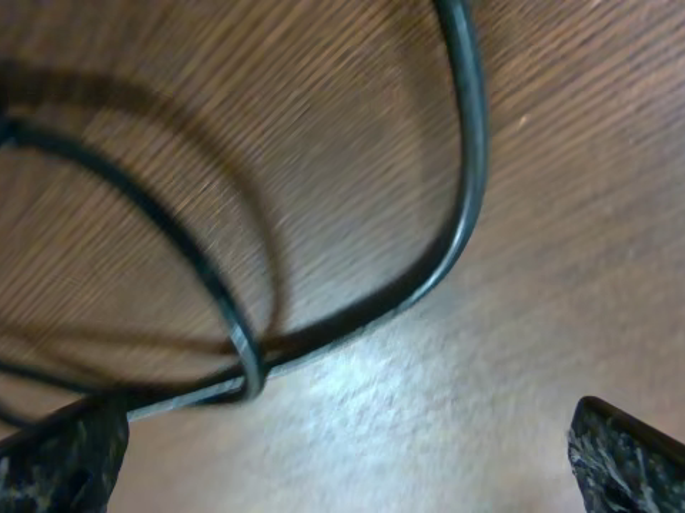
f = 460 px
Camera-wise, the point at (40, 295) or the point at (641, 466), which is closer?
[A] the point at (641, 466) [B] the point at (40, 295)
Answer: A
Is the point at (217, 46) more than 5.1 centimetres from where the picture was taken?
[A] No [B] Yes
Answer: B
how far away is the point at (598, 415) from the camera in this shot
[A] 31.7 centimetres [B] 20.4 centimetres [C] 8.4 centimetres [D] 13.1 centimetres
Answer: C
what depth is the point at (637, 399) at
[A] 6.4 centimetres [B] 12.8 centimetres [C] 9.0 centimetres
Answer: B
